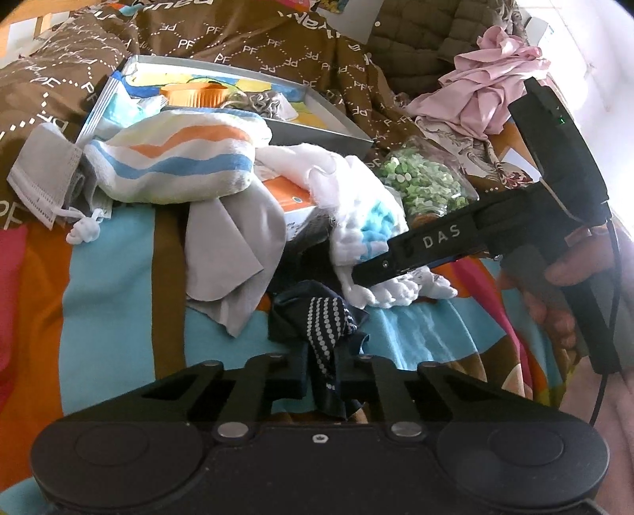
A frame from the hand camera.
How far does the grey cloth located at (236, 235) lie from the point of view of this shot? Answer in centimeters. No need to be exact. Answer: 15 centimeters
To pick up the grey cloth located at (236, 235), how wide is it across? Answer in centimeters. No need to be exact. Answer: 5 centimeters
